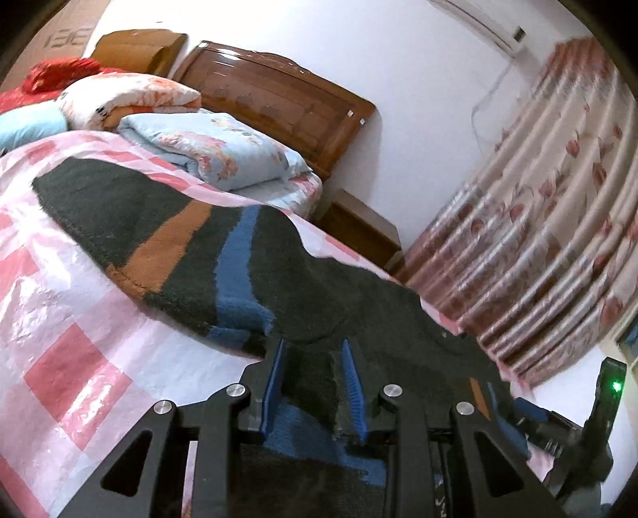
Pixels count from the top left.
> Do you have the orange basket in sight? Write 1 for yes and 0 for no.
0
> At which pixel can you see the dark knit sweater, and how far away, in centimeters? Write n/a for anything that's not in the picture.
[278, 275], 20 cm
